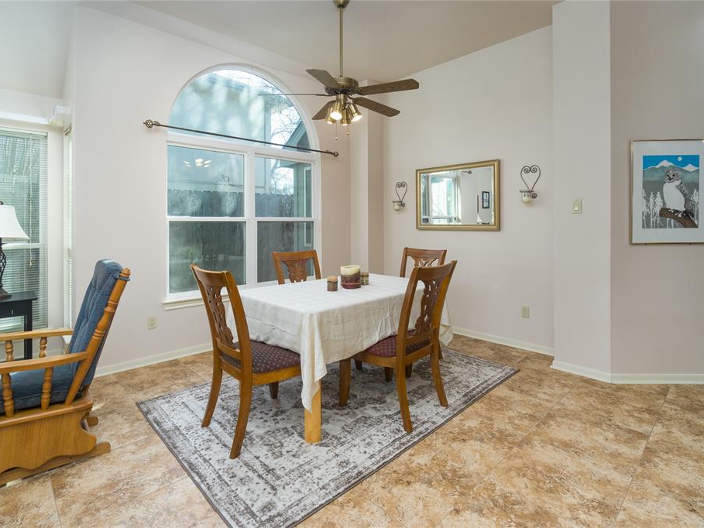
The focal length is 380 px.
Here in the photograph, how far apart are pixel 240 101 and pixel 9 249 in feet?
8.27

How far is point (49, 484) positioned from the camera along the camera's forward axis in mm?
1852

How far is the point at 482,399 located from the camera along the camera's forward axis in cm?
266

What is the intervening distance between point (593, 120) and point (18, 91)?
4802 mm

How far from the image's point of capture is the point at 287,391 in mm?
2824

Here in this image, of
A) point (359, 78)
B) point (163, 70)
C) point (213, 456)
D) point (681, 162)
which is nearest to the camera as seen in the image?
point (213, 456)

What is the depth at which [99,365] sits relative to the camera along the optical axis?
3202 millimetres

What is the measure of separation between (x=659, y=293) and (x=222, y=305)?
320cm

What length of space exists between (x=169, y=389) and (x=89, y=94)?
2.42 meters

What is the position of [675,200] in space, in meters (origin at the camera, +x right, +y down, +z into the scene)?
(2.48, -0.49, 2.86)

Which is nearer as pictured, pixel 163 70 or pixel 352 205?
pixel 163 70

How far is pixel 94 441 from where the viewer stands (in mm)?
2036

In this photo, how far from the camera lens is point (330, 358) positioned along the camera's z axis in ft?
7.13

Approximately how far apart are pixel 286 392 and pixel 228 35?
336cm

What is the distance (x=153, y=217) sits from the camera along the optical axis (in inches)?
138

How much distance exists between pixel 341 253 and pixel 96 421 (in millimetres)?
3163

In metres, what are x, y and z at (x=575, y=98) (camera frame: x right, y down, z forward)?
(1.81, -1.34, 3.04)

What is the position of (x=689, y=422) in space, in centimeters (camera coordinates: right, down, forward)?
(208, 98, 230)

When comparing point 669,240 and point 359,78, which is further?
point 359,78

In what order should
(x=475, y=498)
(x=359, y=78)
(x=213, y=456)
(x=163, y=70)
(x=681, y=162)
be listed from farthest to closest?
(x=359, y=78) > (x=163, y=70) > (x=681, y=162) > (x=213, y=456) > (x=475, y=498)

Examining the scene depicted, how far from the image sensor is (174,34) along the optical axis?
139 inches

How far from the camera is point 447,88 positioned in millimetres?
4270

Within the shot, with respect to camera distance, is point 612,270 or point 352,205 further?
point 352,205
